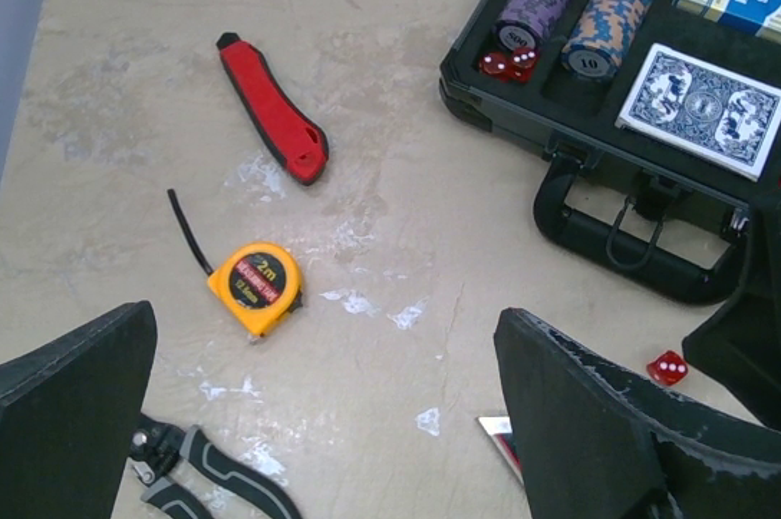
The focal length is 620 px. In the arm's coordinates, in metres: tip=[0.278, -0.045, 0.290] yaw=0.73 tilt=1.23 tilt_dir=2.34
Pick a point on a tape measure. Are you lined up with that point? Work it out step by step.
Tape measure: pixel (256, 280)
Where the gripper would land if lowered vertically: (387, 415)
Gap right in the image: about -0.087 m
Gap up in the image: about 0.087 m
Image right, in the arm's axes = (cos(yaw), sin(yaw)) = (cos(0.73), sin(0.73)) = (0.745, 0.667)
Image up, in the arm's axes = (-sin(yaw), cos(yaw)) = (-0.667, 0.745)
Move = gap right * image right + gap up * image up = -0.087 * (0.745, 0.667) + 0.087 * (-0.667, 0.745) = (-0.123, 0.007) m
Goal = tip + move = (0.278, -0.045) + (-0.123, 0.007) = (0.155, -0.038) m
Distance to move = sqrt((-0.123)^2 + 0.007^2) = 0.123 m
Lined up (within 0.02 m)? 0.123 >= 0.02, so no
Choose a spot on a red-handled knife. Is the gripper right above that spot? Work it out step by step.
Red-handled knife: pixel (295, 139)
Where the gripper would land if lowered vertically: (387, 415)
Gap right in the image: about -0.064 m
Gap up in the image: about 0.193 m
Image right, in the arm's axes = (cos(yaw), sin(yaw)) = (cos(0.73), sin(0.73)) = (0.745, 0.667)
Image up, in the arm's axes = (-sin(yaw), cos(yaw)) = (-0.667, 0.745)
Move = gap right * image right + gap up * image up = -0.064 * (0.745, 0.667) + 0.193 * (-0.667, 0.745) = (-0.176, 0.101) m
Goal = tip + move = (0.278, -0.045) + (-0.176, 0.101) = (0.102, 0.056) m
Distance to move = sqrt((-0.176)^2 + 0.101^2) = 0.203 m
Lined up (within 0.02 m)? 0.203 >= 0.02, so no
